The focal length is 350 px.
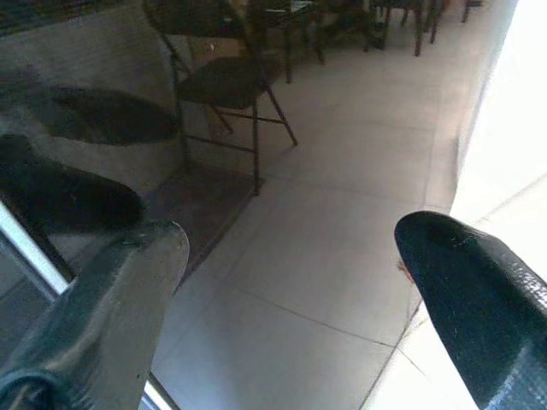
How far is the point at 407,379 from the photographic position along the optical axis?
1090 millimetres

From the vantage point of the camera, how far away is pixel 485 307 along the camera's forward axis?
65 mm

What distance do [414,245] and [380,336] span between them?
0.95 m

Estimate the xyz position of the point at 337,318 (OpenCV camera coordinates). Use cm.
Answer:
(15.6, 28.8, 85.6)

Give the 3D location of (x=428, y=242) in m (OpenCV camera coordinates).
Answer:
(0.039, 0.010, 0.086)

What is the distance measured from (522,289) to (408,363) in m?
1.26

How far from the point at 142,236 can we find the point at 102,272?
1.8 cm

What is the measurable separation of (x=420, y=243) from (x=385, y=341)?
1.00m

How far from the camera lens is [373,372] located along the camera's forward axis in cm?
105.3

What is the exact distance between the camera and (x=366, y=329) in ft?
2.92

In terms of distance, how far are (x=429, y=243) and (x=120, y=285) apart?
71 millimetres

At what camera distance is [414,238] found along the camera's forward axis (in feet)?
0.30

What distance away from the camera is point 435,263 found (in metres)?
0.08

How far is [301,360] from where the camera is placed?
0.86 meters

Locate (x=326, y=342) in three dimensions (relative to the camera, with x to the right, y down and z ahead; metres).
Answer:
(0.129, 0.352, 0.862)

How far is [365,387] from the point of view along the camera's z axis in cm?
106.3

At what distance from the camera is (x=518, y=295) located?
2.41 inches
